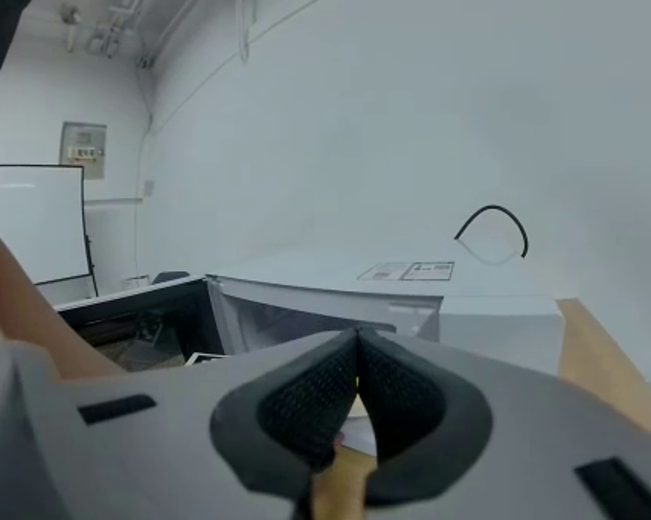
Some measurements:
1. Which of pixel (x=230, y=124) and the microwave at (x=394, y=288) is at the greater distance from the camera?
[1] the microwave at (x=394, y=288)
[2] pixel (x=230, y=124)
[2]
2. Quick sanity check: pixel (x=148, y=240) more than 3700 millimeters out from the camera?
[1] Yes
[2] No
[2]
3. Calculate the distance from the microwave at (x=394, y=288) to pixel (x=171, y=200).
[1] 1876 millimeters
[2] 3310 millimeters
[1]
